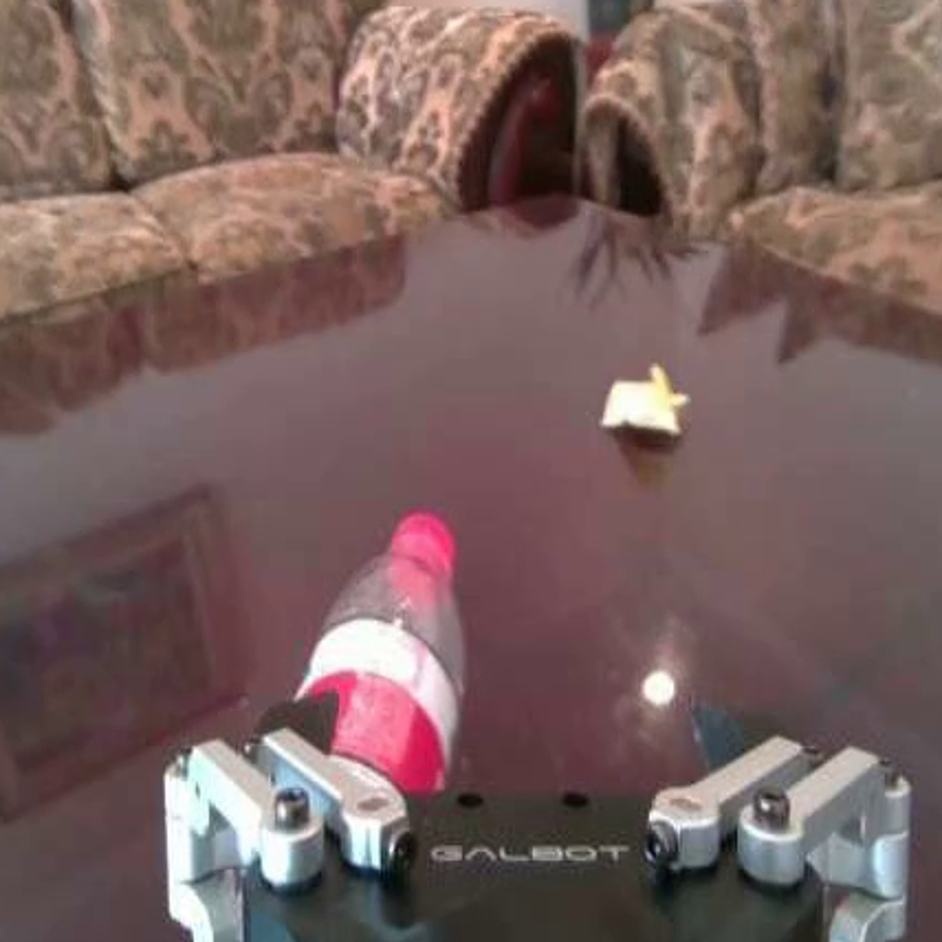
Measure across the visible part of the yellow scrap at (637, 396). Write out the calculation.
Real size ≈ 6.1 cm
Edges: (610, 394), (685, 402)
Apparent size = √((685 - 610)² + (402 - 394)²) = 75 px
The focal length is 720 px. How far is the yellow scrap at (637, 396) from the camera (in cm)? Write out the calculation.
Depth = focal length × real size / apparent size = 720 × 6.1 / 75 = 58.6 cm
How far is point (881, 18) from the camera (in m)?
1.23
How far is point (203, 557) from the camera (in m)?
0.47
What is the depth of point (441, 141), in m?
1.43
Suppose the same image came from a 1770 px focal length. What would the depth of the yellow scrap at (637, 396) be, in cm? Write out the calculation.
Depth = focal length × real size / apparent size = 1770 × 6.1 / 75 = 144.0 cm
